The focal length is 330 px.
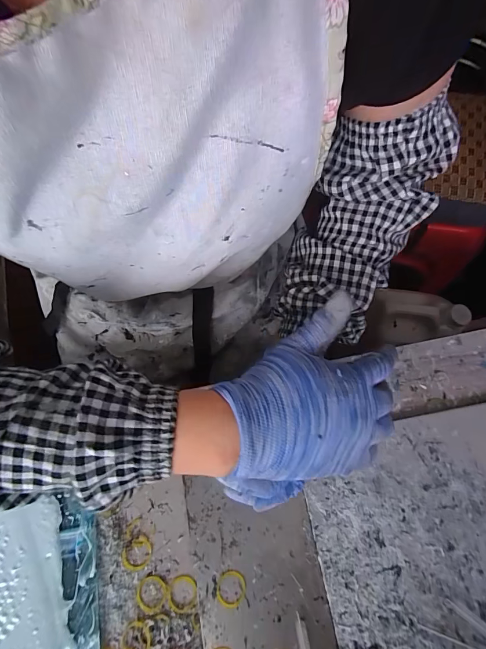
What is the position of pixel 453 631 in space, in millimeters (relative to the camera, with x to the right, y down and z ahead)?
(195, 284, 308)

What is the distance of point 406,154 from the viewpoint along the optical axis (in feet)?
0.902

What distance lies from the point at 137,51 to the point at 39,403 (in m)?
0.198

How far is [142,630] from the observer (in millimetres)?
317

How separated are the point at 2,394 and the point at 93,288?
11.4cm

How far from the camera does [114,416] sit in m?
0.206

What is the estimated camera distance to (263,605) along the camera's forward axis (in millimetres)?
319

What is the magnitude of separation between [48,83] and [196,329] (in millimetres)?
322

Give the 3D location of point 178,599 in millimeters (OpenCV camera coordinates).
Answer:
(-63, 268, 325)

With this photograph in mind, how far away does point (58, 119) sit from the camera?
14.7cm

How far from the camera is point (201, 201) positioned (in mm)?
210

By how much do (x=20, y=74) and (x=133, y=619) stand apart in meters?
0.425

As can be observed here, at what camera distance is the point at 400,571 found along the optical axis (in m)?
0.321

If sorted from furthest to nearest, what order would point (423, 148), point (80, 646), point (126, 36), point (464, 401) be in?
point (464, 401) > point (80, 646) > point (423, 148) > point (126, 36)

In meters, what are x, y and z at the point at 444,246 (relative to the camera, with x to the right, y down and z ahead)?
(0.460, -0.178, 0.760)

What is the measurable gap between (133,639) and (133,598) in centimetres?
3.2

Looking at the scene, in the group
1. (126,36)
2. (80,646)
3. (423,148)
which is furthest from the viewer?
(80,646)

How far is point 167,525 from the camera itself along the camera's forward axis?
343mm

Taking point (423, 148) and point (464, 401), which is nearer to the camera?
point (423, 148)

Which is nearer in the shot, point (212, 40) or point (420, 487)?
point (212, 40)

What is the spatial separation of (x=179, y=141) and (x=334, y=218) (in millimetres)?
211

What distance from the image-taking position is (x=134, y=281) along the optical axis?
27.4 cm

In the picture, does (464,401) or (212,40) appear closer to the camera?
(212,40)
